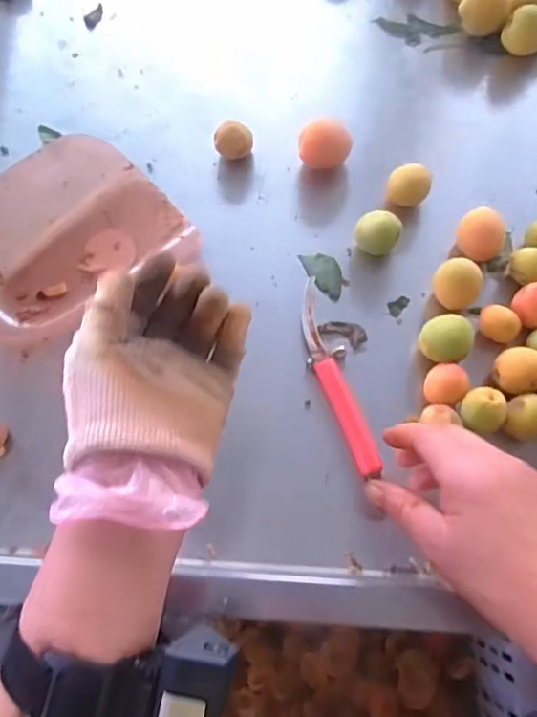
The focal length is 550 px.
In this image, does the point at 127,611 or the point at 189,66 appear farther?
the point at 189,66

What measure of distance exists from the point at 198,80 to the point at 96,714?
54.4 cm

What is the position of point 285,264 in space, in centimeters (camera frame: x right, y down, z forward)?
(1.5, -8.3, 48.9)

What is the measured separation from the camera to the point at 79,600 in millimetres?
250

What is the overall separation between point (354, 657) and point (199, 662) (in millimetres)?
468

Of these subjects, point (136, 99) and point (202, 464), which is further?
point (136, 99)

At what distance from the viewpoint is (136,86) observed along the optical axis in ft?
1.827

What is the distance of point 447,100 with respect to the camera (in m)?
0.588

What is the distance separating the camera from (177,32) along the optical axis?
1.914 feet

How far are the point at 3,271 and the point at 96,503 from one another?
1.009 ft

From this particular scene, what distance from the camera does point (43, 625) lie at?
0.250 meters

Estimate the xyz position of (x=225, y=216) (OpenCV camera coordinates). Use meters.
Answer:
(-0.040, -0.129, 0.505)

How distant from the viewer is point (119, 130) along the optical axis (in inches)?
21.00

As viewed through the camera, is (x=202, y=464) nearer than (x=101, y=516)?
No

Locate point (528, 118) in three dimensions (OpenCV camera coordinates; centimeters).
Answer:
(25.5, -23.6, 54.4)

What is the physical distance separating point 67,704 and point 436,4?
0.676m

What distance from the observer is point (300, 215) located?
1.666ft

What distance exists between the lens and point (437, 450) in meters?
0.314

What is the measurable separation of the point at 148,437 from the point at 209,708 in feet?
0.409

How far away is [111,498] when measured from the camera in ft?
0.818

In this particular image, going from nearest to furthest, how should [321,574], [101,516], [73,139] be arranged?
[101,516] → [321,574] → [73,139]

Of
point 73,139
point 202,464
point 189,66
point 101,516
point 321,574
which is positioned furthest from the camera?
point 189,66

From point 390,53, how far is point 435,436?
431mm
